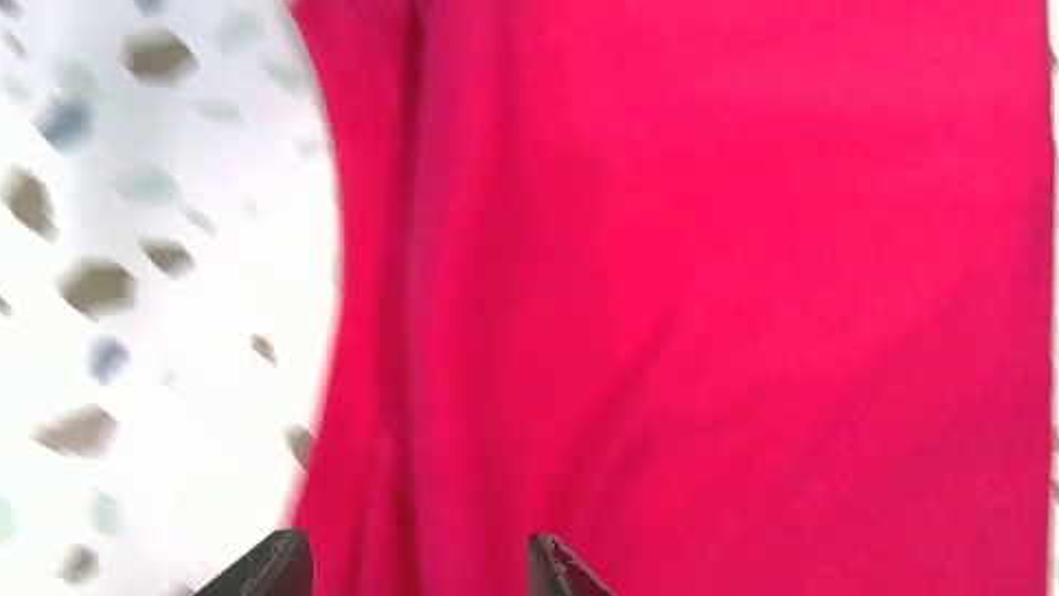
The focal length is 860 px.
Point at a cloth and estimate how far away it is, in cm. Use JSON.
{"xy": [672, 325], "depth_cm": 23.0}
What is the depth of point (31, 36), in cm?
24.4
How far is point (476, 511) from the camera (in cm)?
21.7
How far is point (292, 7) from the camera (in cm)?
25.3
